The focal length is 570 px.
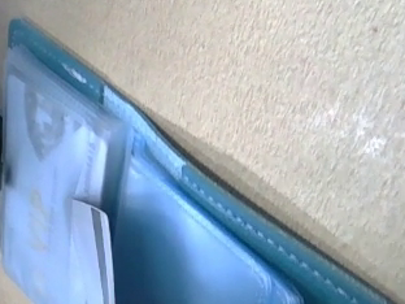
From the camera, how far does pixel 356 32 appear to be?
110 millimetres

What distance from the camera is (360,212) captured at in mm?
116

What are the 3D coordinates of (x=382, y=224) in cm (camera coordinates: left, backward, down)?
(-3.4, -11.3, 1.4)

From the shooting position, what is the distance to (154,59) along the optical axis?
0.152 metres

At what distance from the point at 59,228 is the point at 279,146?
0.293 ft

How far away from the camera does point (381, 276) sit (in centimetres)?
11.6

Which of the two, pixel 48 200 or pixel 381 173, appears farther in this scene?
pixel 48 200

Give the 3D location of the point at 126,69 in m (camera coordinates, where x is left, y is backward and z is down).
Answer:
(0.022, -0.161, -0.023)

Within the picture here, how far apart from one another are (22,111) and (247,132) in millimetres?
89

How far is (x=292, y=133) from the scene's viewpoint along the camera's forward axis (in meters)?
0.125

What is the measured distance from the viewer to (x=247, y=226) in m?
0.127

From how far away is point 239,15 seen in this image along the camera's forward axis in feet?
0.423

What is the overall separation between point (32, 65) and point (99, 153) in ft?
0.148

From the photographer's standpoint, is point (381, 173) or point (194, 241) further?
point (194, 241)

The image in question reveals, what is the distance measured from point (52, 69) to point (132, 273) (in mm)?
72

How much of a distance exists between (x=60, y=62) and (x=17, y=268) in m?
0.086

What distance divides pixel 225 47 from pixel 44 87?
71 millimetres

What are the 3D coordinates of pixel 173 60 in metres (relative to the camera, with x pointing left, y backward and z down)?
(0.008, -0.147, -0.023)

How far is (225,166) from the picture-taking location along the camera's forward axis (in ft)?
0.461

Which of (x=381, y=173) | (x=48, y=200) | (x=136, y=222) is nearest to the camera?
(x=381, y=173)

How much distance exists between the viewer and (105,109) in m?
0.166

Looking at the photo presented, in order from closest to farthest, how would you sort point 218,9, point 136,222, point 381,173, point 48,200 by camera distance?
point 381,173
point 218,9
point 136,222
point 48,200

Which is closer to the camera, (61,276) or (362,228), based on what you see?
(362,228)
